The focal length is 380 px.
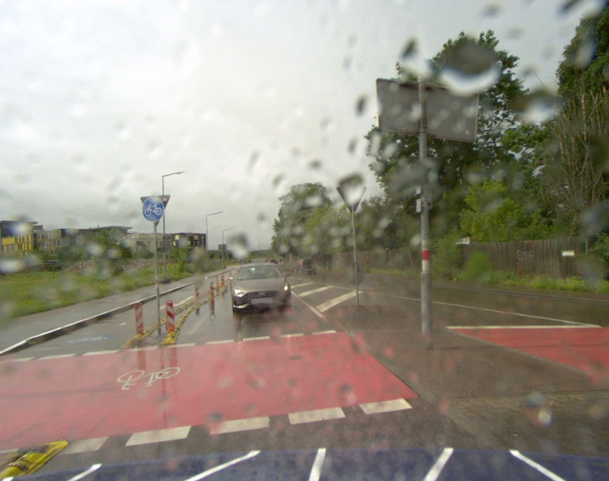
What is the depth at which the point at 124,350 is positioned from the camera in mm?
7389

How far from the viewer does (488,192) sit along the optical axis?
23.4m

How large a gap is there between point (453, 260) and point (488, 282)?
3.37 metres

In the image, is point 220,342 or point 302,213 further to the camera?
point 302,213

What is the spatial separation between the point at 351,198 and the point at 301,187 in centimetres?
6233

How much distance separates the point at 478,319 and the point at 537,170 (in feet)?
46.4

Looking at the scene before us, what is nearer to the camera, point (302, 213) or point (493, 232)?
point (493, 232)

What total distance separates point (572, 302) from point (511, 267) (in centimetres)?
631

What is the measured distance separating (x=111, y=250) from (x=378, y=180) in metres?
27.7

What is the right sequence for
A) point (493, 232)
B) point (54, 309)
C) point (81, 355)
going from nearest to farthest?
point (81, 355) → point (54, 309) → point (493, 232)

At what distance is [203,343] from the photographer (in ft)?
25.3

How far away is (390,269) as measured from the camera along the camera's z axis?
100 ft

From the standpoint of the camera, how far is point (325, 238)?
4775 centimetres

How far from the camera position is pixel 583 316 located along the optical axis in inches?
541

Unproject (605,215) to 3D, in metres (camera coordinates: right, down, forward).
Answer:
(11.97, -0.96, 14.36)

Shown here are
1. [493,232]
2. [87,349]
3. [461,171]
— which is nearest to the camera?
[87,349]

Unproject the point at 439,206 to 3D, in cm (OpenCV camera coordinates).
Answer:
(1351, -331, 3689)

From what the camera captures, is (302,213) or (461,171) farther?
(302,213)

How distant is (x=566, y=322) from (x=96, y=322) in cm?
1723

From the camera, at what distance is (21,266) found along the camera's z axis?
199ft

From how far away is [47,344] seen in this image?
8980 mm

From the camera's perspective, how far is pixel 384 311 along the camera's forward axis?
9791 mm

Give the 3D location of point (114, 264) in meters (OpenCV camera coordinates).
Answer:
(-19.04, 2.52, 38.83)
